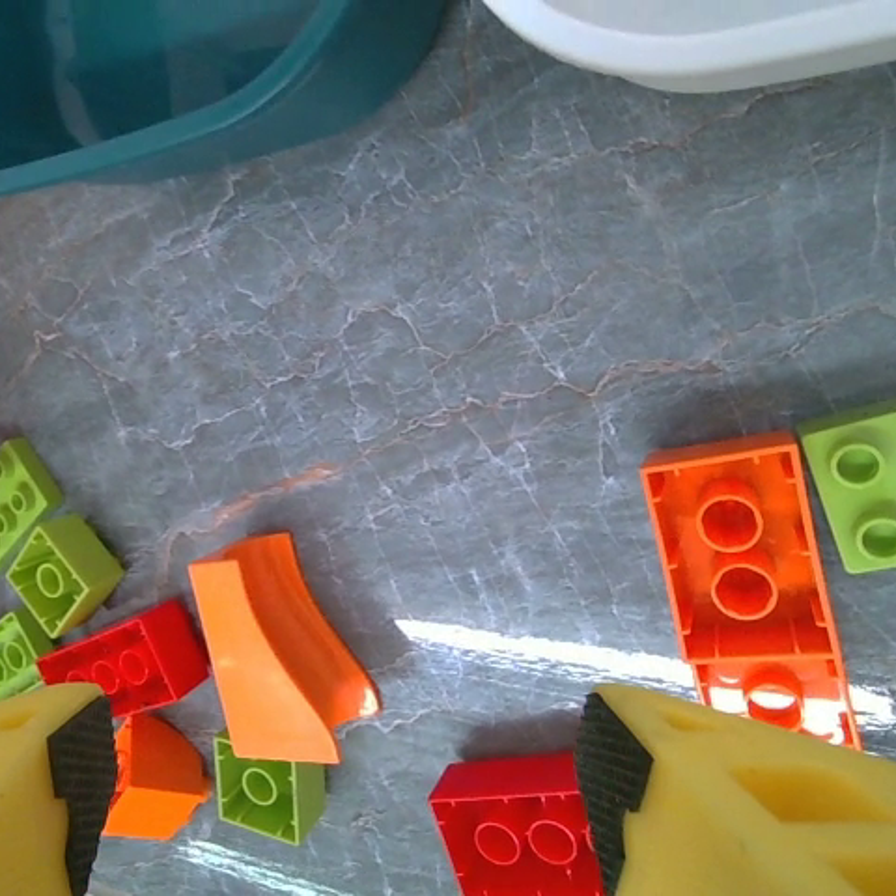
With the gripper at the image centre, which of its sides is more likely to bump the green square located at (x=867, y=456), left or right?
Right.

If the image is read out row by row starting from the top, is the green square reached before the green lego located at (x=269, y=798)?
Yes.

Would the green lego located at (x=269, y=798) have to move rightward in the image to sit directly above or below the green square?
Yes.

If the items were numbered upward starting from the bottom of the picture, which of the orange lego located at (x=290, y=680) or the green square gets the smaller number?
The orange lego.

